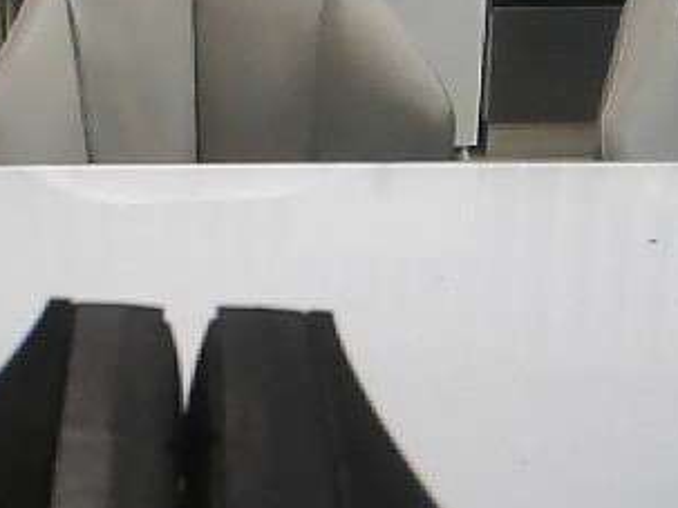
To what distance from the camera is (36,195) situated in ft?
2.741

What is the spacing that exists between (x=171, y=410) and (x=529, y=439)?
1.478 ft

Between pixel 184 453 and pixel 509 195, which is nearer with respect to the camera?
pixel 184 453

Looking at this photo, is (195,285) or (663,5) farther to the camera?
(663,5)

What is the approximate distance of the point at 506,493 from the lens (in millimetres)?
494

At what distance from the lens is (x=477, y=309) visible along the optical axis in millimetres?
665

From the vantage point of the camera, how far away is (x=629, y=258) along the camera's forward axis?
75.1 cm

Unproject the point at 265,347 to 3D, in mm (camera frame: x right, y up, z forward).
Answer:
(-7, -9, 111)

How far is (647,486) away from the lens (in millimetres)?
505

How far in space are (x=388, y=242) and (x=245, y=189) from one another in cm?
15.2

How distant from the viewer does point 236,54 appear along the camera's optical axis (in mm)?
1190

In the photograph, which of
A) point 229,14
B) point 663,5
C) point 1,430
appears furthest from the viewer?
point 229,14

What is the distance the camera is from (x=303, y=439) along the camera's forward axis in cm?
9.6

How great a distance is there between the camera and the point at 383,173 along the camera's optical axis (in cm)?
90.8

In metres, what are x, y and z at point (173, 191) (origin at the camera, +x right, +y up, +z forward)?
(-0.129, 0.048, 0.855)

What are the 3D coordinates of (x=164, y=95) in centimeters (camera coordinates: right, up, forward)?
(-19.0, 17.3, 118.5)

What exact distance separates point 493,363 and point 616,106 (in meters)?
0.521

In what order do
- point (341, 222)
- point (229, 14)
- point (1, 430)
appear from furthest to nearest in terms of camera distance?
1. point (229, 14)
2. point (341, 222)
3. point (1, 430)

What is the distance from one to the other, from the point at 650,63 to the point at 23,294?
2.208 ft

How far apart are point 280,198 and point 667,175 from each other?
0.311m

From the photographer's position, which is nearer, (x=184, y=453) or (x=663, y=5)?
(x=184, y=453)

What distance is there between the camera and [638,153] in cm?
104.6

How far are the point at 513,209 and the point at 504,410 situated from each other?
30.0cm
